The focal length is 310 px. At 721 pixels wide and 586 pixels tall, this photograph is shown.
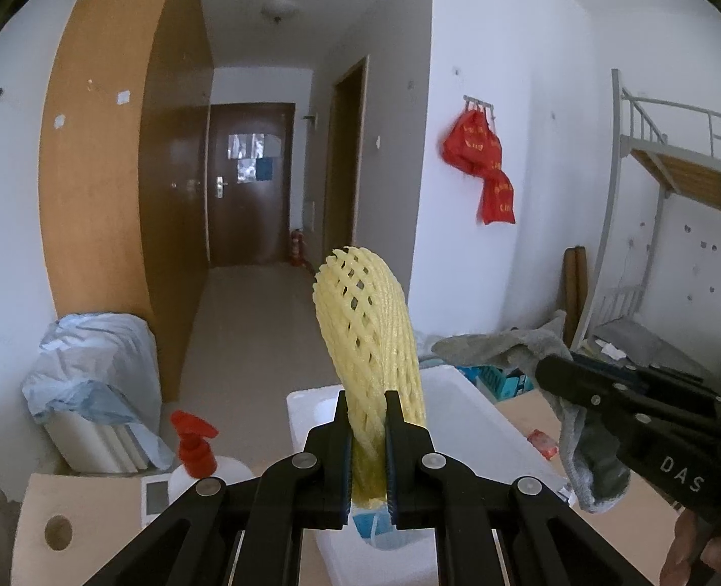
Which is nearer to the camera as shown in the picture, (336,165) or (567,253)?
(567,253)

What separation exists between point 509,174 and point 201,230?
9.426 feet

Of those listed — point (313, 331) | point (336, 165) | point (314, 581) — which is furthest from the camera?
point (336, 165)

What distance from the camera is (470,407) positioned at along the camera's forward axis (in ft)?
0.866

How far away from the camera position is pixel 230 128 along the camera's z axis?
10.093 feet

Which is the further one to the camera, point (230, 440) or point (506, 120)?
point (506, 120)

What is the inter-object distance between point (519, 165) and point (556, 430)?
1603 millimetres

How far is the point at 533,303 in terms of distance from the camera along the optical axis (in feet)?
6.538

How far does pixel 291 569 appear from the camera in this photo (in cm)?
4.1

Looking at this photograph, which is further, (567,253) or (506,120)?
(567,253)

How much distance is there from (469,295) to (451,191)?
2.016ft

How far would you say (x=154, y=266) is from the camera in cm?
130.9

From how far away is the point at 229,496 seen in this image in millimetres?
63

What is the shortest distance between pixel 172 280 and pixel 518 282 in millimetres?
2193

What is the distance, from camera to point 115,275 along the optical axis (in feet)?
3.593

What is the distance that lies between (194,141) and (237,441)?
2.488 metres

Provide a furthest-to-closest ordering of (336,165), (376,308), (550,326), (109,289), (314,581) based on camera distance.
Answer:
1. (336,165)
2. (550,326)
3. (109,289)
4. (314,581)
5. (376,308)

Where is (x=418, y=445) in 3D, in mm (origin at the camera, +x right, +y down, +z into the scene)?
(17, 45, 83)

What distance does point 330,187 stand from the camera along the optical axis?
2.652 metres

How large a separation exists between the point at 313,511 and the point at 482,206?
1681mm

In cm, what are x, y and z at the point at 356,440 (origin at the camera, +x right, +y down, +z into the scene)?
(-0.1, 4.7, 9.3)

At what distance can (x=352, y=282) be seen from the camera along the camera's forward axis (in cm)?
12.6

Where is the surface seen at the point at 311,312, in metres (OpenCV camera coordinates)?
(-0.406, 0.160, 2.569)
